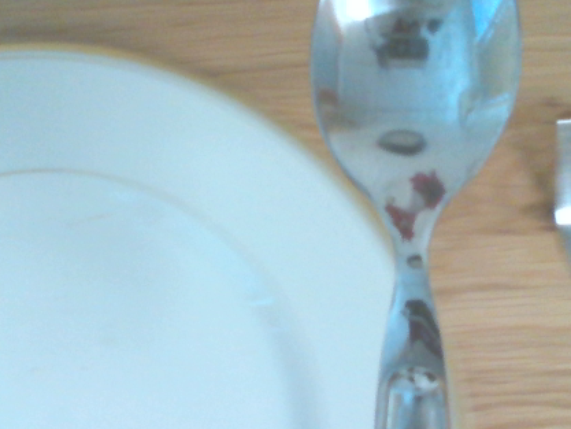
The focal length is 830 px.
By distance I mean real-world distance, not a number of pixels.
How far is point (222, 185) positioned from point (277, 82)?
0.04 m

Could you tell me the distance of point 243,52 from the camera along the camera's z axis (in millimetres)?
292

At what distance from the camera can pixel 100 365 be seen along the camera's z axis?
0.895ft

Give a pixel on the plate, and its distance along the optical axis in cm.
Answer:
[67, 340], 27.4 cm

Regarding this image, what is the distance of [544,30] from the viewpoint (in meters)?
0.30

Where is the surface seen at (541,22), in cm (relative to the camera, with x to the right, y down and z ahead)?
(8.8, -6.6, 29.8)

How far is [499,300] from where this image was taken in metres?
0.28

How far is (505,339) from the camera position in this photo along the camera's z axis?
0.28 metres

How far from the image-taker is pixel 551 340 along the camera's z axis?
0.912 feet

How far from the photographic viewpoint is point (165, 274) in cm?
27.7

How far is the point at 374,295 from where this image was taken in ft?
0.90

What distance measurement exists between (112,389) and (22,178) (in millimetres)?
78

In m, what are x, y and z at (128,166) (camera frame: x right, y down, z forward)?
(-0.054, -0.016, 0.282)

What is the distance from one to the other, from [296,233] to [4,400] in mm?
112

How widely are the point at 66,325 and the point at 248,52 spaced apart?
0.11 metres

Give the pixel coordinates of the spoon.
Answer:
(418, 95)
